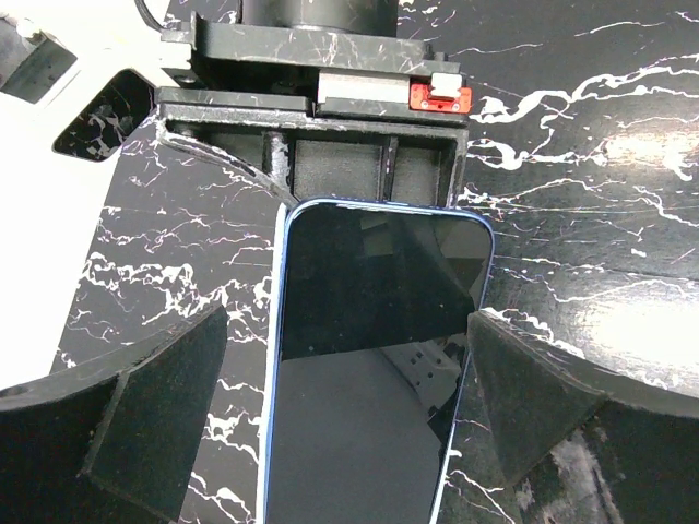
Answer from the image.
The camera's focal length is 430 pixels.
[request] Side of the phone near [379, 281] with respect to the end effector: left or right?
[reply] right
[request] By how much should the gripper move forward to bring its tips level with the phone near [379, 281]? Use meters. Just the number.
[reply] 0.007
